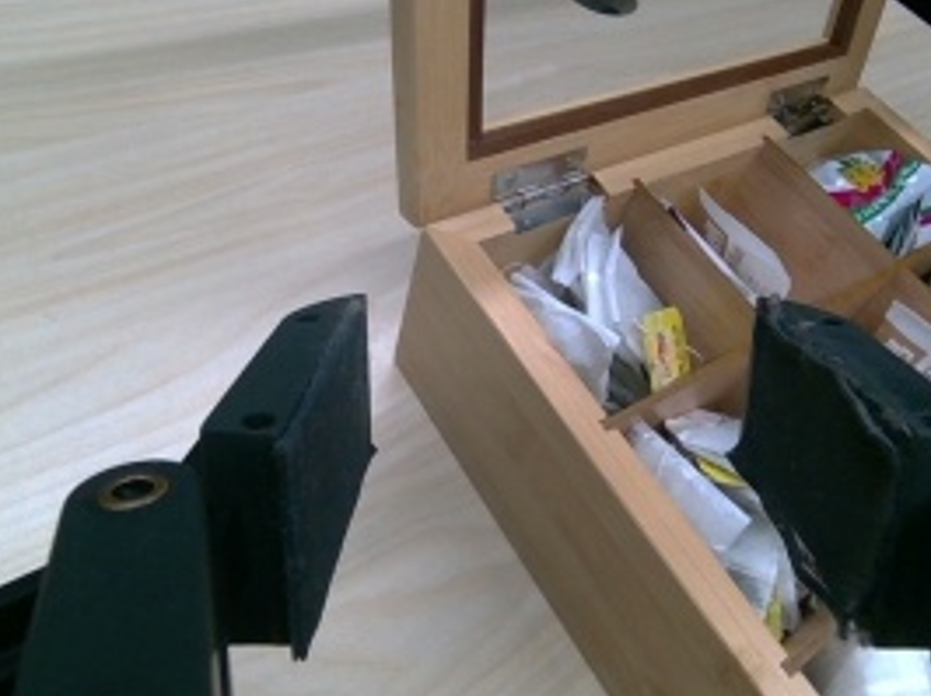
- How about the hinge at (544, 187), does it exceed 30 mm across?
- No.
